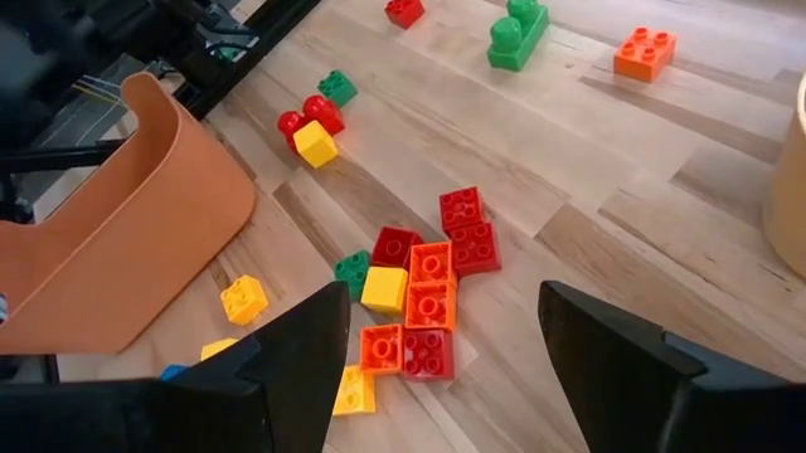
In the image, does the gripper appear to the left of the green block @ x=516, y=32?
yes

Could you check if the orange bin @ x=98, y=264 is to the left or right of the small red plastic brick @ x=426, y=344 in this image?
left

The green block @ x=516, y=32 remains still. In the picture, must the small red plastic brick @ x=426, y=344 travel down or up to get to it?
up

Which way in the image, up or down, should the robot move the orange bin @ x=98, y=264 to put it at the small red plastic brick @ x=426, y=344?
down

